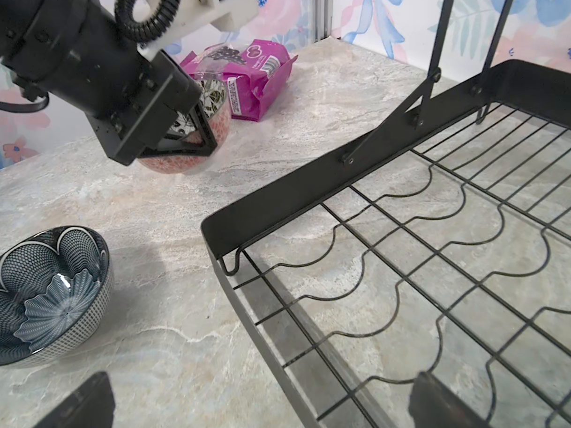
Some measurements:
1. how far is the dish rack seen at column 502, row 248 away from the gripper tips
around 270 millimetres
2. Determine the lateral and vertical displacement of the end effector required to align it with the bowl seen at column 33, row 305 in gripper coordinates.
left by 213 millimetres / down by 113 millimetres
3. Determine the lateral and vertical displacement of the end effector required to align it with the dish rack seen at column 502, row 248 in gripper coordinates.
right by 202 millimetres / down by 60 millimetres
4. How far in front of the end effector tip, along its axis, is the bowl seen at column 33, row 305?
around 157 millimetres
